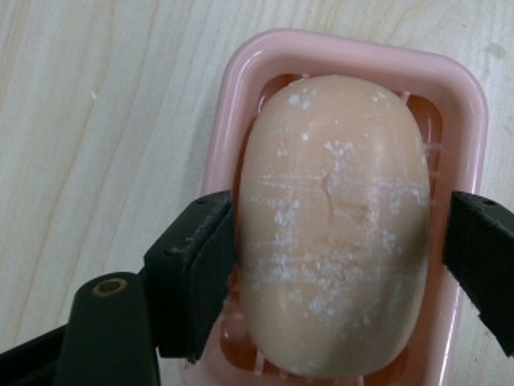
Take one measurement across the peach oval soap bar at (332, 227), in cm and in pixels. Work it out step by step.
Physical span ≈ 4.8 cm
Edge pixels: (238, 227), (428, 227)
Span in pixels = 428 - 238 = 190 px
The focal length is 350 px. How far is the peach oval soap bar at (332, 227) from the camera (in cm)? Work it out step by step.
Depth = focal length · physical span / span in pixels = 350 · 4.8 / 190 = 8.8 cm
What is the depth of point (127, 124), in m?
0.139
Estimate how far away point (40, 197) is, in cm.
13.7
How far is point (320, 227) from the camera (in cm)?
8.2
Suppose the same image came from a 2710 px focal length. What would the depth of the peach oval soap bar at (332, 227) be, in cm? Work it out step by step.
Depth = focal length · physical span / span in pixels = 2710 · 4.8 / 190 = 68.5 cm
